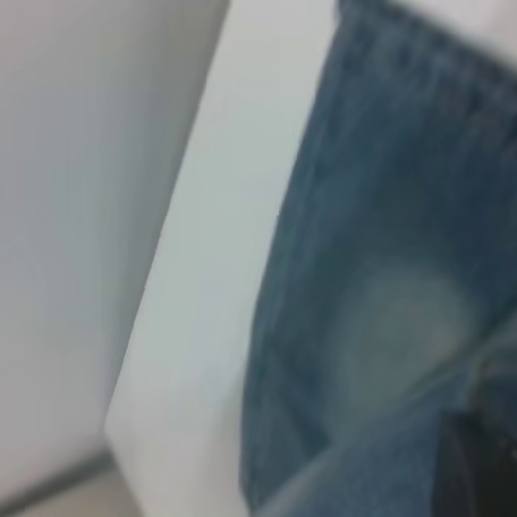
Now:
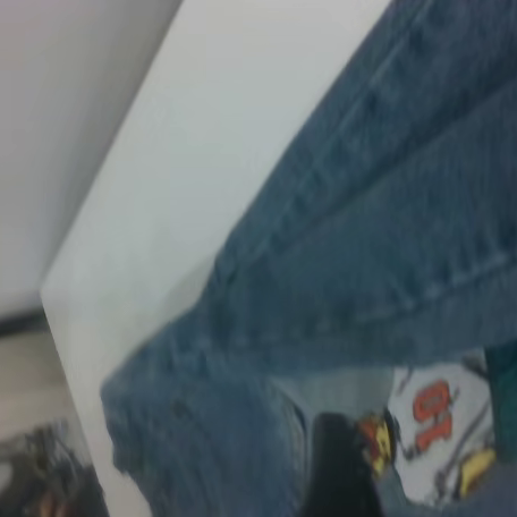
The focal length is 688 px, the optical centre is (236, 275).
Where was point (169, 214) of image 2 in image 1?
[209, 308]
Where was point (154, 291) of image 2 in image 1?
[209, 377]
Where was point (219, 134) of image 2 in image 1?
[232, 234]
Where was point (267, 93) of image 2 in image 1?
[257, 196]
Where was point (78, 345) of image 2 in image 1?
[152, 461]
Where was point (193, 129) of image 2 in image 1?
[213, 237]
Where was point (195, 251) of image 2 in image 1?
[234, 328]
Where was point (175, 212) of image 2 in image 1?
[212, 304]
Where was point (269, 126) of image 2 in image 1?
[264, 217]
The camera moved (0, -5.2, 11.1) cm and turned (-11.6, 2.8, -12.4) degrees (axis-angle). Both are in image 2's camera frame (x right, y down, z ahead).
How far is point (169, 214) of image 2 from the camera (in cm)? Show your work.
Same point in image 1: (209, 308)
Lens distortion: small
Corrected for the turn = (209, 308) rotated by (11.6, -2.8, 12.4) degrees = (184, 158)
Shift in y = 158 - 214 = -56 px
Pixels from centre = 158 - 275 = -117 px
Depth = (focal length * move down - pixels from centre * move ahead) / shift = (688 * (-5.2) - (-117) * 11.1) / (-56) = (-3577.6 - (-1298.7)) / (-56) = -2278.9 / (-56) = 40.7 cm
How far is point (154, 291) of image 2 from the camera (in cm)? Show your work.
Same point in image 1: (209, 377)
Lens distortion: small
Corrected for the turn = (209, 377) rotated by (11.6, -2.8, 12.4) degrees = (170, 226)
Shift in y = 226 - 291 = -65 px
Pixels from centre = 226 - 275 = -49 px
Depth = (focal length * move down - pixels from centre * move ahead) / shift = (688 * (-5.2) - (-49) * 11.1) / (-65) = (-3577.6 - (-543.9)) / (-65) = -3033.7 / (-65) = 46.7 cm
